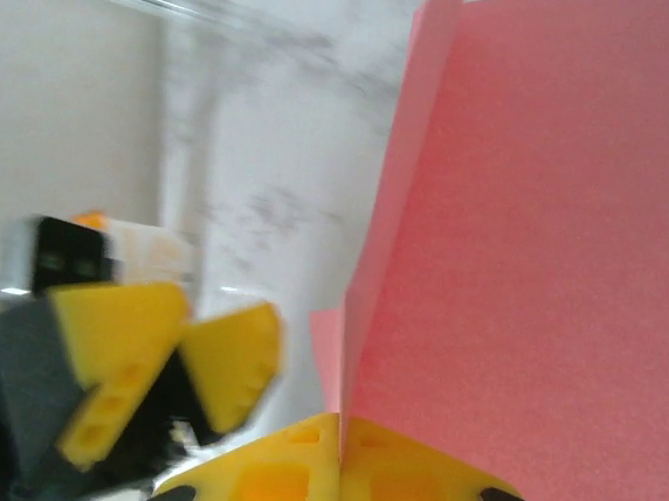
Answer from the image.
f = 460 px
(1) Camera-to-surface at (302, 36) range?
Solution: The surface at (302, 36) sits about 12.5 inches away.
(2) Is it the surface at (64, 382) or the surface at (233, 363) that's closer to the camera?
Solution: The surface at (64, 382) is nearer.
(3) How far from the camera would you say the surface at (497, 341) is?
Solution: 7.0 inches or so.
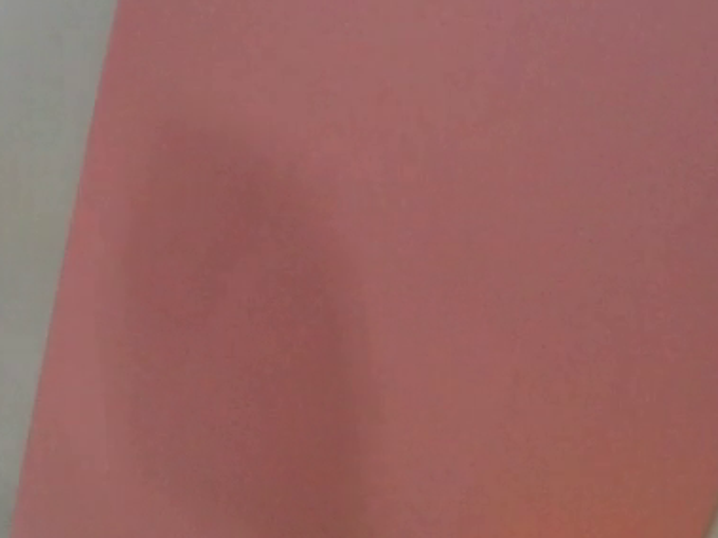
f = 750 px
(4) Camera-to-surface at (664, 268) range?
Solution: The surface at (664, 268) sits about 3.3 inches away.
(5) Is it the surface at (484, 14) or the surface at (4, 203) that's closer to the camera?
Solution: The surface at (484, 14) is nearer.
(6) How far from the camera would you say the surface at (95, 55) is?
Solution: 4.6 inches or so.
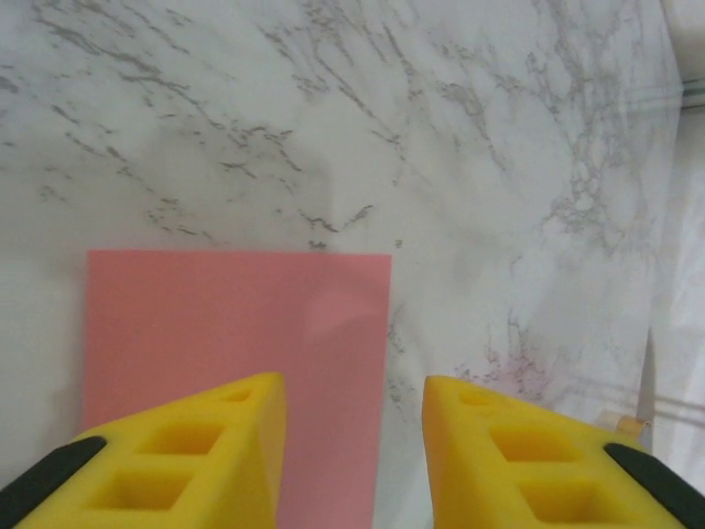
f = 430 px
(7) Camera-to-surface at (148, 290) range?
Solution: The surface at (148, 290) sits about 3.8 inches away.
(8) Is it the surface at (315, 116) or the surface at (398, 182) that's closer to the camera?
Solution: The surface at (315, 116) is nearer.
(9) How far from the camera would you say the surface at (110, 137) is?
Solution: 3.5 inches or so.
